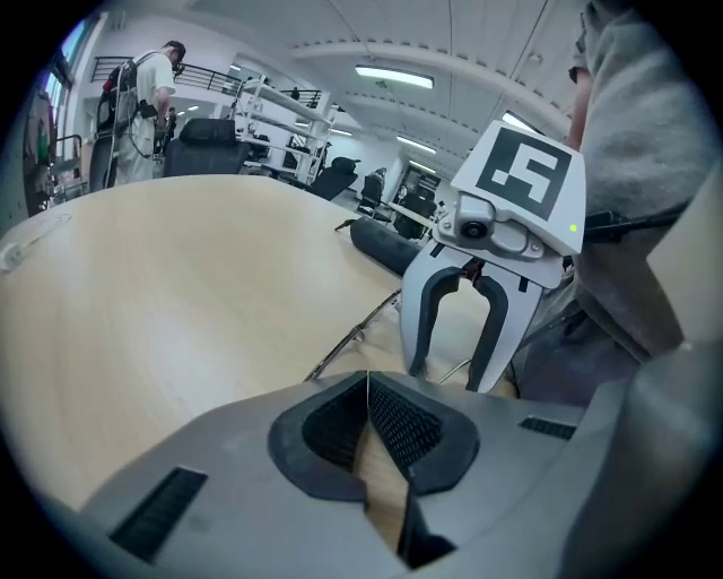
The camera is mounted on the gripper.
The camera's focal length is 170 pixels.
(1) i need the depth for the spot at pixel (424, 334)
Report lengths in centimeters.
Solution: It's 12.9 cm away.
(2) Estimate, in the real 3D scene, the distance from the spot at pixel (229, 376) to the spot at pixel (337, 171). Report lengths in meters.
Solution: Just about 1.750 m.
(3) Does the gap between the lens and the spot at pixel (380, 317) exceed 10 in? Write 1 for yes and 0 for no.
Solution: 0
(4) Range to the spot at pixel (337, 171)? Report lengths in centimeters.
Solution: Maybe 139.9 cm.
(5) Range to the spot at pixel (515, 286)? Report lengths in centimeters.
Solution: I'd say 9.7 cm.
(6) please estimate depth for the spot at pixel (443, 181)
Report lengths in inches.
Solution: Depth: 167.2 in.
